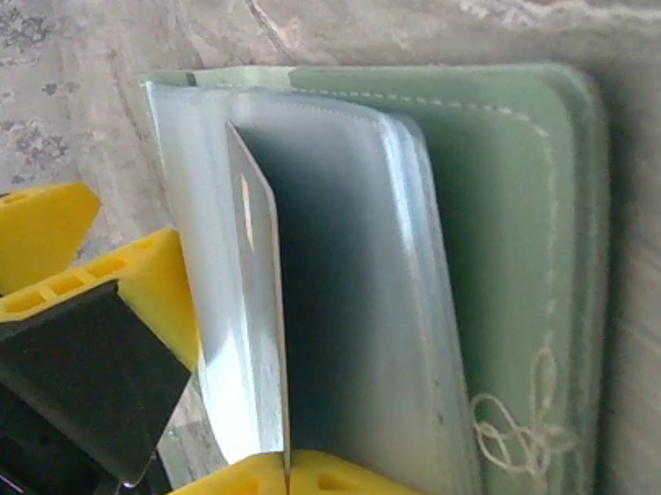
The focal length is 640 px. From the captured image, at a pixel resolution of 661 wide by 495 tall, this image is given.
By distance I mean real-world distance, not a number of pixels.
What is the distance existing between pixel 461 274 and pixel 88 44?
0.350 meters

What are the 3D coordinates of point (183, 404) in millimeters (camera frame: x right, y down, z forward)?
(-66, 70, 279)

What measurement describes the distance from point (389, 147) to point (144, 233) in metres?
0.239

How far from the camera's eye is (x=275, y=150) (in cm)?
10.9

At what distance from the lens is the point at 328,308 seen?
0.103 meters

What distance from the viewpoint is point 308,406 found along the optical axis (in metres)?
0.117

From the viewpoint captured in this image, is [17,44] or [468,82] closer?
[468,82]

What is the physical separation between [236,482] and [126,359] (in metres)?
0.093

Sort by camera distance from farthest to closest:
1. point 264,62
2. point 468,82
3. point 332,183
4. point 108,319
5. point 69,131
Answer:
point 69,131 > point 108,319 > point 264,62 > point 332,183 > point 468,82

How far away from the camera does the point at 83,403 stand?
15.8 centimetres

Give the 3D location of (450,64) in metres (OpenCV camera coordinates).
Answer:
(0.013, -0.020, 0.070)

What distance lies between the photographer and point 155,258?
6.83 inches

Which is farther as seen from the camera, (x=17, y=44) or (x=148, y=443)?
(x=17, y=44)

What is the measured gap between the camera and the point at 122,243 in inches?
14.92

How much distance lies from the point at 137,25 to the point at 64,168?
47.7 centimetres

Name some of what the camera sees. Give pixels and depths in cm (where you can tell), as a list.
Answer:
- open card holder (508, 227): 6.5 cm
- thin card (261, 292)

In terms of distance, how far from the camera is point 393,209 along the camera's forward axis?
0.079 m

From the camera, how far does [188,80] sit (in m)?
0.167
